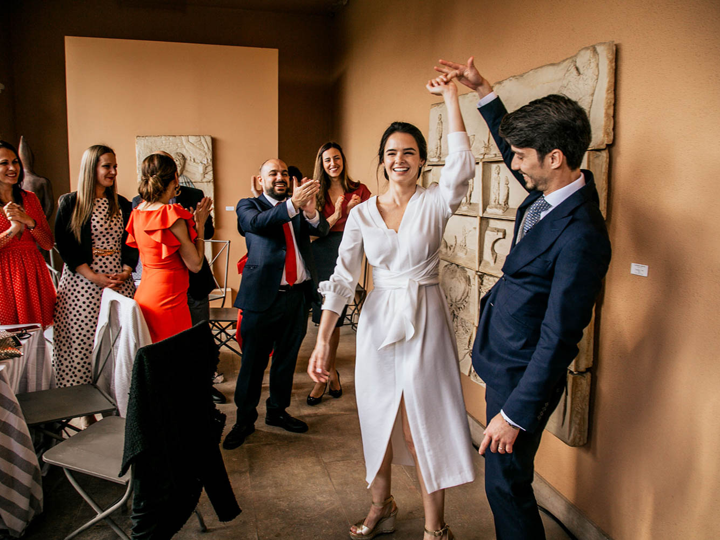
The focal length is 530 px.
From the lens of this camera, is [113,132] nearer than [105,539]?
No

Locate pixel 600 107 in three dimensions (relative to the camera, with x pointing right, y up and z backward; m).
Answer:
(0.94, 0.63, -2.08)

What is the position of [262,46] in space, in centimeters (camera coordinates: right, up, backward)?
(-144, 332, -781)

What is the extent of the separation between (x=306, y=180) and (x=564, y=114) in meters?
1.57

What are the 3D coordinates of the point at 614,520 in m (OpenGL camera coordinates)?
(1.02, -1.00, -2.14)

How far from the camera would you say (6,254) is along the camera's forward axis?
305 centimetres

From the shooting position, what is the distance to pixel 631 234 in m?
2.00

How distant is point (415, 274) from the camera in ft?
6.92

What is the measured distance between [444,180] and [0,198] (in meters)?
2.71

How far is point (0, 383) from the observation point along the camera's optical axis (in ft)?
6.95

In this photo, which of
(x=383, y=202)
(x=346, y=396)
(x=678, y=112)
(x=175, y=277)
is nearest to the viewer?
(x=678, y=112)

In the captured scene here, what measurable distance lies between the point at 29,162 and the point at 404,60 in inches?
183

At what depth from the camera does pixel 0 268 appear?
3028mm

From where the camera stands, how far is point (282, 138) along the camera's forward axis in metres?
8.01

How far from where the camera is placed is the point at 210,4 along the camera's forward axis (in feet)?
24.3

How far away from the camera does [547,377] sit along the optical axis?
1.55 m

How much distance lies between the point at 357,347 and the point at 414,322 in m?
0.27

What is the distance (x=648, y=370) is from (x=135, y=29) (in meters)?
7.68

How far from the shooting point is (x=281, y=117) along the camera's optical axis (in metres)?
7.98

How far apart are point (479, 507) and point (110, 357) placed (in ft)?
6.71

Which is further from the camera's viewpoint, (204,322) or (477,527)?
(477,527)

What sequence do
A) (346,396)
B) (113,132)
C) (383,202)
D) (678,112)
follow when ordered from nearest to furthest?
(678,112)
(383,202)
(346,396)
(113,132)
